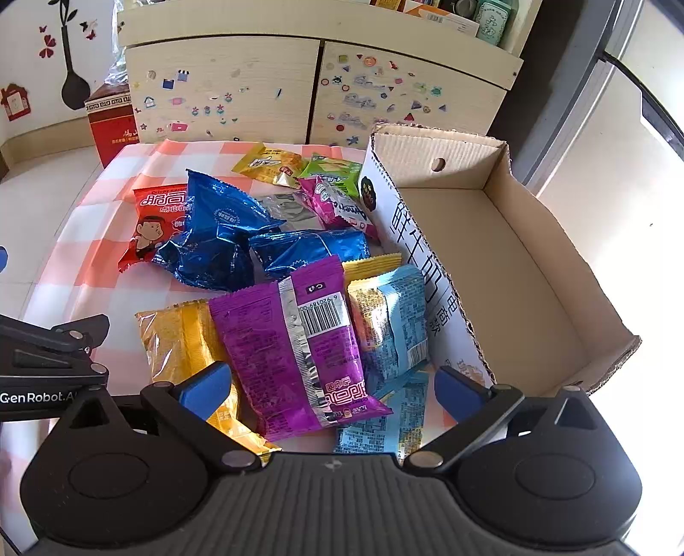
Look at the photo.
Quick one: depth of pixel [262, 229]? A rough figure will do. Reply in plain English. Approximately 9in.
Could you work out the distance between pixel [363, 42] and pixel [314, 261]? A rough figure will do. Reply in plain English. Estimated: 12in.
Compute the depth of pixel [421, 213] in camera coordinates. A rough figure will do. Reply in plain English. Close to 13in.
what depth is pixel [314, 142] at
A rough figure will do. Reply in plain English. Approximately 17in.
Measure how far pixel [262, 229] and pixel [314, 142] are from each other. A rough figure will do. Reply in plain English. I'd say 10in.
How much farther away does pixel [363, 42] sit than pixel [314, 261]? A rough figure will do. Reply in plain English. Roughly 3in farther from the camera.
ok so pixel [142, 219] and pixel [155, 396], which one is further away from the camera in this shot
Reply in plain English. Pixel [142, 219] lies farther out.
